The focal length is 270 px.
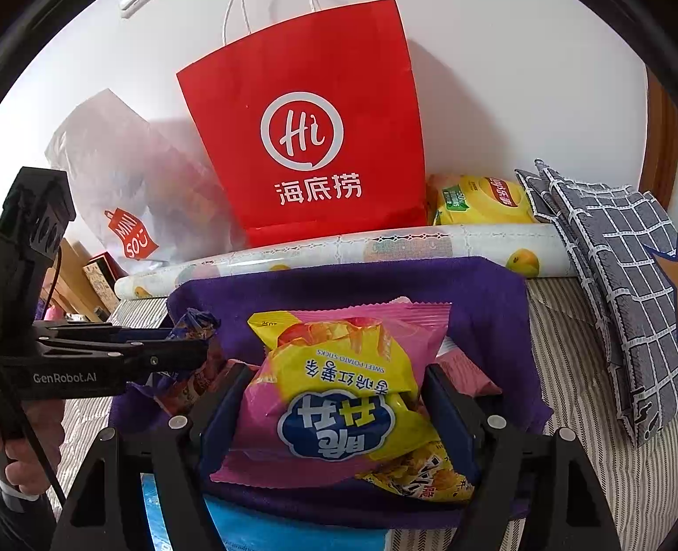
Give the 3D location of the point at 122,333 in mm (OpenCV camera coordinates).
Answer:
(-156, 38, 146)

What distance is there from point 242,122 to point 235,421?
0.265 meters

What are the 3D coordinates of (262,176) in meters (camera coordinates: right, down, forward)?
(-0.083, -0.110, 0.276)

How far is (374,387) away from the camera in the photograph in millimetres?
84

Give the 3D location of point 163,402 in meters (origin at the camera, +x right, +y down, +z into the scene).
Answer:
(-0.124, 0.087, 0.146)

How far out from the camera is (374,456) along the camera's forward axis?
0.088 meters

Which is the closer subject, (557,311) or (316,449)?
(316,449)

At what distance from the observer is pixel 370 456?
0.088m

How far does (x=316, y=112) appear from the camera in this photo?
21.7 centimetres

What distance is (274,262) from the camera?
0.273 metres

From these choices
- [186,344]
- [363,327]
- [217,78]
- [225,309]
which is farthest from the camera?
[225,309]

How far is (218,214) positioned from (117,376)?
0.975 ft

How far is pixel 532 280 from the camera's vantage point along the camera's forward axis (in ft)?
0.773

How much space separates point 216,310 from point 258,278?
6.8 centimetres

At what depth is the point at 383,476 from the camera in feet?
0.362

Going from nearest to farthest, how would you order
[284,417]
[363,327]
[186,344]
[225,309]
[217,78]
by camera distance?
[284,417] → [363,327] → [186,344] → [217,78] → [225,309]

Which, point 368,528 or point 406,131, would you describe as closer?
point 368,528

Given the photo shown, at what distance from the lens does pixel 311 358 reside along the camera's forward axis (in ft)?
0.288

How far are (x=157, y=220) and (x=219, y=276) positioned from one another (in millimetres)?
121

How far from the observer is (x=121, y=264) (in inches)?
13.96

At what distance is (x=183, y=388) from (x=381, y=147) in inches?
10.25

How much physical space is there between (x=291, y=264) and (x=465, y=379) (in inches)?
7.65

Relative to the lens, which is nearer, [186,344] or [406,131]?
[186,344]
